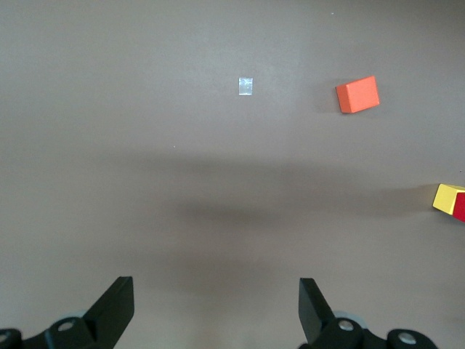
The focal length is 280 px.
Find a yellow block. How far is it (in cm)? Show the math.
Pixel: (446, 195)
Opposite edges: (442, 210), (453, 185)
Size in pixels = sqrt((453 - 442)**2 + (210 - 185)**2) = 27 px
Real size ~ 5.1 cm
Distance from the camera = focal length * real size / size in pixels = 280 * 5.1 / 27 = 52.9 cm
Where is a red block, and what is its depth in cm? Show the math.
Pixel: (357, 94)
Opposite edges: (354, 80), (362, 109)
Size in pixels = sqrt((362 - 354)**2 + (109 - 80)**2) = 30 px
Real size ~ 5.0 cm
Distance from the camera = focal length * real size / size in pixels = 280 * 5.0 / 30 = 46.7 cm
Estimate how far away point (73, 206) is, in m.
0.562
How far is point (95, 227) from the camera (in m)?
0.572
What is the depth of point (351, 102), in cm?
47.7
